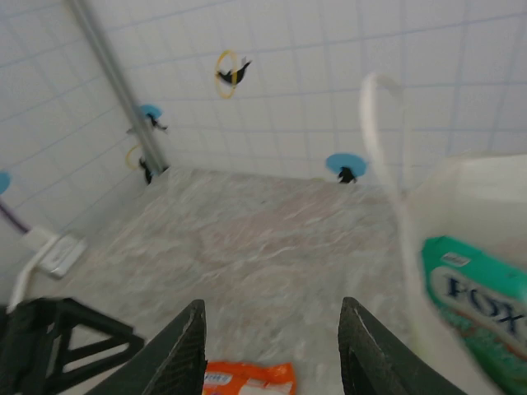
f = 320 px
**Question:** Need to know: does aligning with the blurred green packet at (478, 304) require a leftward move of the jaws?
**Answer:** Nope.

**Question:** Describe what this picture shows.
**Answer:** A gripper's dark fingers reach towards a red packet on a grey marbled surface, with a white container holding a green packet on the right and a white tiled wall behind.

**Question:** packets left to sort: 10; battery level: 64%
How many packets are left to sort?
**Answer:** There are 10 packets left to sort.

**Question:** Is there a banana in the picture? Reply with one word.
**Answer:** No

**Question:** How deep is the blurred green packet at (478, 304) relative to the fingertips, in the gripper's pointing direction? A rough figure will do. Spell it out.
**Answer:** Ten centimetres.

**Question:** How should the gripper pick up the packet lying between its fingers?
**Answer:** Close the fingers gently on its sides so that it isn't crushed or torn.

